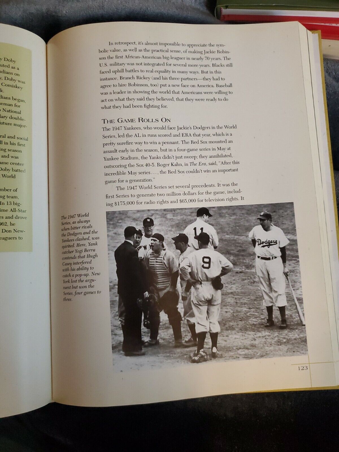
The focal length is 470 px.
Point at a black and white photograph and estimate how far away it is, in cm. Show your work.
Pixel: (204, 285)
Edges: (110, 290), (300, 280)
Apparent size = sqrt((300 - 110)^2 + (290 - 280)^2) = 190 px
Real size: about 15.3 cm
Depth = focal length * real size / apparent size = 470 * 15.3 / 190 = 37.8 cm
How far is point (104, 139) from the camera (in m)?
0.38
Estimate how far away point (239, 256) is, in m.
0.38
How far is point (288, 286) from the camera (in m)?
0.38
